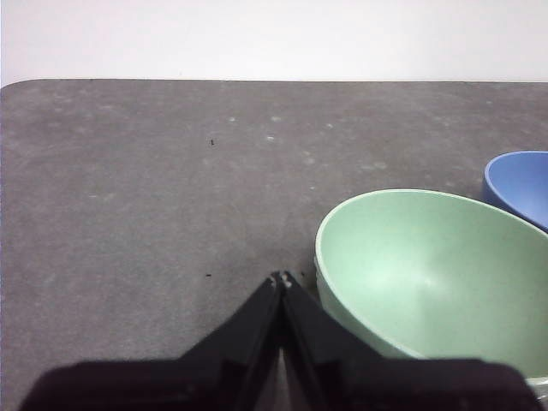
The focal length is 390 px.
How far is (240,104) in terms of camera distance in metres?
0.650

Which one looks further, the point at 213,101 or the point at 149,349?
the point at 213,101

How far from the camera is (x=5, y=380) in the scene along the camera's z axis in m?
0.225

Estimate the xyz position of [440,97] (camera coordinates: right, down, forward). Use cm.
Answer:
(29.6, -20.2, 72.5)

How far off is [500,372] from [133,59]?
793 millimetres

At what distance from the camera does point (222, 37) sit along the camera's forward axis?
72.6 centimetres

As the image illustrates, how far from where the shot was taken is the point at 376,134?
56.6 centimetres

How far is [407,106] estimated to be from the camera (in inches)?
26.51

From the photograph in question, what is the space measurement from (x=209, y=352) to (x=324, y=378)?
27mm

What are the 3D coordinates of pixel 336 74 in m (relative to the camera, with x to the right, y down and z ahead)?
(0.114, -0.267, 0.793)

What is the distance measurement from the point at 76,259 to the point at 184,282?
93 mm

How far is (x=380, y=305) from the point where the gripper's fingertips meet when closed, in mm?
161

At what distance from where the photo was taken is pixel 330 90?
0.741 metres

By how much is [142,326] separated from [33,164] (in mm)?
288

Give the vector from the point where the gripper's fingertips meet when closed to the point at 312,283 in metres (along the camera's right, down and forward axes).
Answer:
(0.025, 0.034, 0.171)

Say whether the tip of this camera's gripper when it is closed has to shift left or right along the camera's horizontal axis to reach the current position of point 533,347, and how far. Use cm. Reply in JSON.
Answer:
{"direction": "right", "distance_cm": 13.9}

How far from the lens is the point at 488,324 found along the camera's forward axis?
24.9 centimetres

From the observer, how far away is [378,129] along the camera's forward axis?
57.9cm

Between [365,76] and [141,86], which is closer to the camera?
[141,86]

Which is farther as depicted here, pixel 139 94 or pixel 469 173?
pixel 139 94

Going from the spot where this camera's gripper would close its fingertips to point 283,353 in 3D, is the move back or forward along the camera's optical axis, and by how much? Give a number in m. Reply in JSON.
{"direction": "back", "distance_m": 0.018}

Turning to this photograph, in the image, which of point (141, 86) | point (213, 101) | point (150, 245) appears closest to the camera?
point (150, 245)

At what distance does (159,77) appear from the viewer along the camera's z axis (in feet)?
2.460

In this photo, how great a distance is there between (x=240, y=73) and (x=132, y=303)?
0.590 m

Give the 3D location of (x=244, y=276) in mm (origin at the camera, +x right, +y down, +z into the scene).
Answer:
(-29, 55, 306)

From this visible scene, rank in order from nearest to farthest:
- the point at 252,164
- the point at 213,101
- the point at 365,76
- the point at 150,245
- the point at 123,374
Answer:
the point at 123,374, the point at 150,245, the point at 252,164, the point at 213,101, the point at 365,76

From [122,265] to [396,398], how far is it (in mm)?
295
